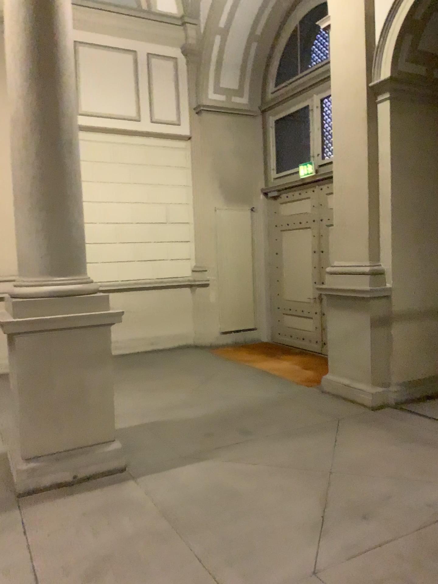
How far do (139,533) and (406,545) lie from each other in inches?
62.8

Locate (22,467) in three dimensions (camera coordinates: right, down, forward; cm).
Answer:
(-146, 136, 364)

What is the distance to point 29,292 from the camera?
12.0 feet

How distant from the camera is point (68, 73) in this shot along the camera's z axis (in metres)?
3.89

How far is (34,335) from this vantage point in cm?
363

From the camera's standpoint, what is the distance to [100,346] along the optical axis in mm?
3895

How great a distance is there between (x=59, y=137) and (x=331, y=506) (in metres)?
3.35

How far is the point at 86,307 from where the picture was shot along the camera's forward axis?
384cm

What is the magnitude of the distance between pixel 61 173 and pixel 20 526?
8.29 ft

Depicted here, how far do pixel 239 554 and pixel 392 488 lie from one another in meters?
1.32

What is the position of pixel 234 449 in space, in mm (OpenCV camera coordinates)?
(148, 1427, 4238)

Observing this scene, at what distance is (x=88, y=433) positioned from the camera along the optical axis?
152 inches

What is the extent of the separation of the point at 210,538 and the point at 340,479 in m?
1.18

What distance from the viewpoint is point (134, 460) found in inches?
160

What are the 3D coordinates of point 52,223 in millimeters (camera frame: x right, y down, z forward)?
(-1285, -482, 3775)

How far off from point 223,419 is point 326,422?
1028 mm

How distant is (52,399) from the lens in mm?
3727

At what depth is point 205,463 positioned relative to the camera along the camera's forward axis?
3.98m
